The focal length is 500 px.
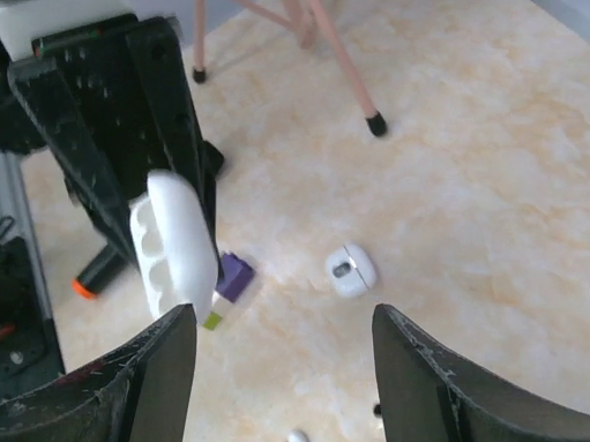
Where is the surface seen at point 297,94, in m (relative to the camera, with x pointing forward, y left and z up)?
(0.658, -0.003, 0.164)

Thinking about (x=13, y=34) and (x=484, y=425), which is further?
(x=13, y=34)

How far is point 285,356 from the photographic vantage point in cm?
50.4

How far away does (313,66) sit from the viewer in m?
0.669

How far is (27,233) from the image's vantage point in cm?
70.5

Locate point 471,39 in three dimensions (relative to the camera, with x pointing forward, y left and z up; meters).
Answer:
(0.604, -0.211, 0.216)

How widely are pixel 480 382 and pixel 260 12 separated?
2.430 ft

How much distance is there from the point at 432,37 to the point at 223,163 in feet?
0.990

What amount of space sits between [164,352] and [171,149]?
0.153 metres

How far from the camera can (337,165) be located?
0.586 metres

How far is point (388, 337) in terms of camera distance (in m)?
0.124

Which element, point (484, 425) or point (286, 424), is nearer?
point (484, 425)

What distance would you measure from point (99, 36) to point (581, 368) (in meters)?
0.431

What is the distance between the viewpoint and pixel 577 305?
0.435m

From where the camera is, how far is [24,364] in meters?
0.595

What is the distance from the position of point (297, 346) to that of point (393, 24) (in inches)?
16.91

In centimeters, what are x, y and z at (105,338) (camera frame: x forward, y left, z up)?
(58.7, 22.5, -14.0)

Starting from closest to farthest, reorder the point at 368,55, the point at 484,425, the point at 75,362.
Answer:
1. the point at 484,425
2. the point at 75,362
3. the point at 368,55

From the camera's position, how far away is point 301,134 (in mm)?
625

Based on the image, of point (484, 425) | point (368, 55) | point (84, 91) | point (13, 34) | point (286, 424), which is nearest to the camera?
point (484, 425)

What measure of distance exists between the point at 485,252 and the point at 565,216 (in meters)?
0.081

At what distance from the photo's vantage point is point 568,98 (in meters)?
0.528
